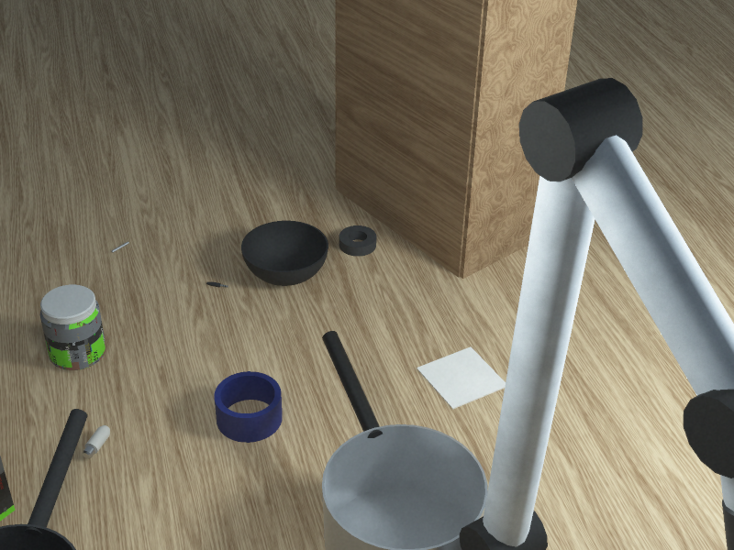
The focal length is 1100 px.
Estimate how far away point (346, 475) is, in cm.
141.2
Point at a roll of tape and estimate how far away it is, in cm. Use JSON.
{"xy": [248, 422], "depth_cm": 150.9}
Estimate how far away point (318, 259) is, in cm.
183.3
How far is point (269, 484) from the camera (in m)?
1.474
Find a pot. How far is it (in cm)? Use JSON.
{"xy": [396, 480], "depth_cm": 146.4}
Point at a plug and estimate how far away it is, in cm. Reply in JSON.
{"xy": [96, 441], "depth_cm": 150.6}
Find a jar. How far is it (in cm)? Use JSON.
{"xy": [72, 327], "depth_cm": 158.7}
